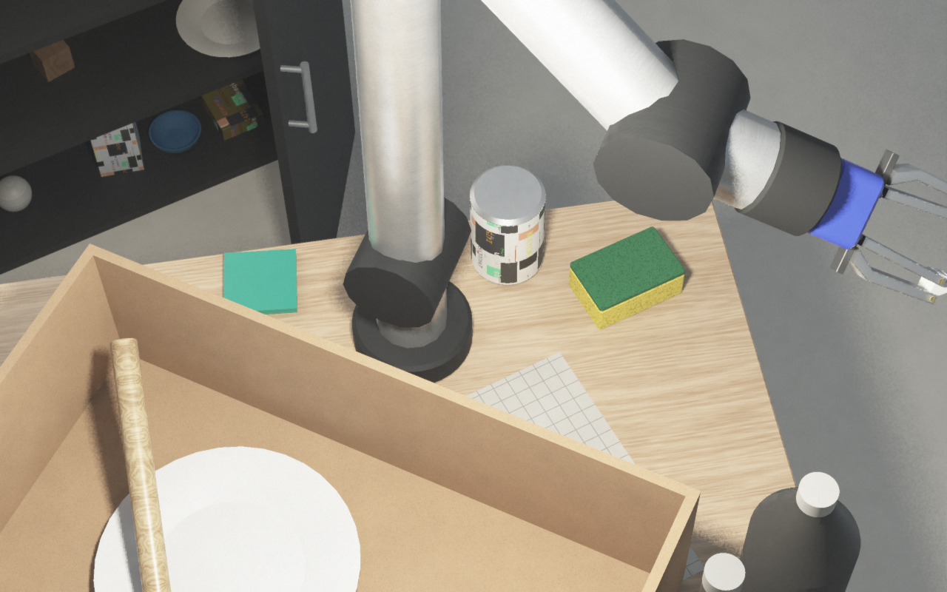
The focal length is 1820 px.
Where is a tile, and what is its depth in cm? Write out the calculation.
Position in the image: (262, 280)
Edges: (223, 282), (295, 281)
Size in the image = √((295 − 223)² + (282 − 281)²) = 72 px
Physical size ≈ 7.3 cm
Distance = focal length × physical size ÷ size in the image = 1820 × 7.3 ÷ 72 = 184.5 cm
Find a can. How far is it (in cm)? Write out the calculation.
Position in the image: (507, 224)
Edges: (507, 165), (507, 284)
Size in the image = 284 − 165 = 119 px
Physical size ≈ 12.4 cm
Distance = focal length × physical size ÷ size in the image = 1820 × 12.4 ÷ 119 = 189.6 cm
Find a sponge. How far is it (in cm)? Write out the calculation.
Position in the image: (626, 277)
Edges: (578, 299), (674, 255)
Size in the image = √((674 − 578)² + (299 − 255)²) = 106 px
Physical size ≈ 10.5 cm
Distance = focal length × physical size ÷ size in the image = 1820 × 10.5 ÷ 106 = 180.3 cm
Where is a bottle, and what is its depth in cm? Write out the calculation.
Position in the image: (801, 540)
Edges: (747, 532), (859, 532)
Size in the image = 859 − 747 = 112 px
Physical size ≈ 8.6 cm
Distance = focal length × physical size ÷ size in the image = 1820 × 8.6 ÷ 112 = 139.8 cm
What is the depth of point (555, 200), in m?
2.880
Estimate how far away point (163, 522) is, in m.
1.686
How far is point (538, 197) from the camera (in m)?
1.768
